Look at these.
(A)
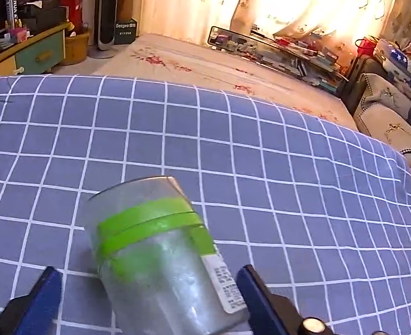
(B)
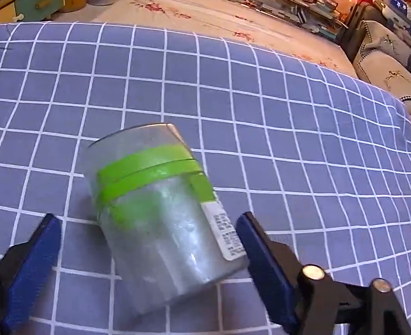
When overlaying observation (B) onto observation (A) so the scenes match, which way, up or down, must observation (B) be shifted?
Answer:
Down
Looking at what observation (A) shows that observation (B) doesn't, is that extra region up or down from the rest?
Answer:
Up
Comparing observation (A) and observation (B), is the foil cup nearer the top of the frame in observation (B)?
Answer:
Yes
